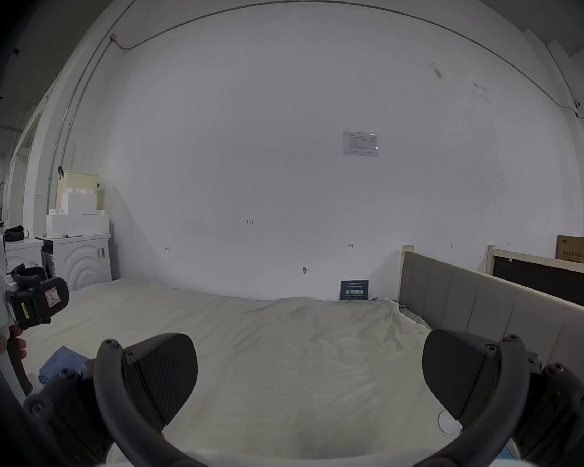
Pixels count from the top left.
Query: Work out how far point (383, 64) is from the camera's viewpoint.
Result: 1.087 m
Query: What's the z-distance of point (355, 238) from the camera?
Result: 1.186 m
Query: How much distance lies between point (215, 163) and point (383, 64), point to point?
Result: 1.459 m
